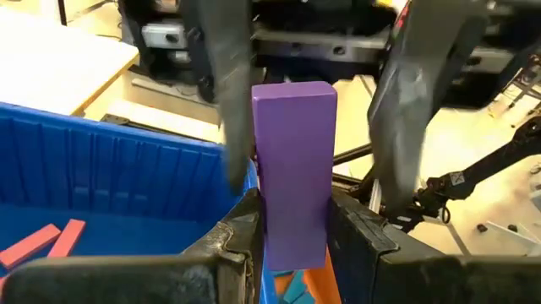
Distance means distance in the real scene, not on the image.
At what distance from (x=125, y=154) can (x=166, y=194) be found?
10.7 centimetres

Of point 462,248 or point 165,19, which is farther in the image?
point 462,248

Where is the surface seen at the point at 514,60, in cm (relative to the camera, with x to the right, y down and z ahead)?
(10.9, -4.3, 12.3)

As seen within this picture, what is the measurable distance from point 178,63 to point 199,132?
0.69 m

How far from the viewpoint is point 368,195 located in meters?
0.80

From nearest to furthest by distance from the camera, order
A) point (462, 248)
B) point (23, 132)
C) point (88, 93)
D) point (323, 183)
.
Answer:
point (323, 183)
point (23, 132)
point (88, 93)
point (462, 248)

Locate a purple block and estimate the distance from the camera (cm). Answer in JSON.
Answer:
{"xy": [294, 169], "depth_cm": 9.4}

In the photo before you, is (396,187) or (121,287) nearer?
(121,287)

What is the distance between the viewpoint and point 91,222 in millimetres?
487

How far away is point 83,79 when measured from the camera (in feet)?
2.59

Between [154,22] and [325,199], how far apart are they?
0.370ft

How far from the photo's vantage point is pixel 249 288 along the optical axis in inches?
2.49

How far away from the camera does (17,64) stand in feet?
2.45

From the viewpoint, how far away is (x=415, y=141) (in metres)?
0.10

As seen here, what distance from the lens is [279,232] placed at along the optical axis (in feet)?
0.34

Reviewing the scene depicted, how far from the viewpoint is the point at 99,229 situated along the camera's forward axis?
484 millimetres

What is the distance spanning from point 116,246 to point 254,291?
499 mm

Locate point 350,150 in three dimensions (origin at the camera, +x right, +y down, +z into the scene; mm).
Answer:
(205, -9, 720)
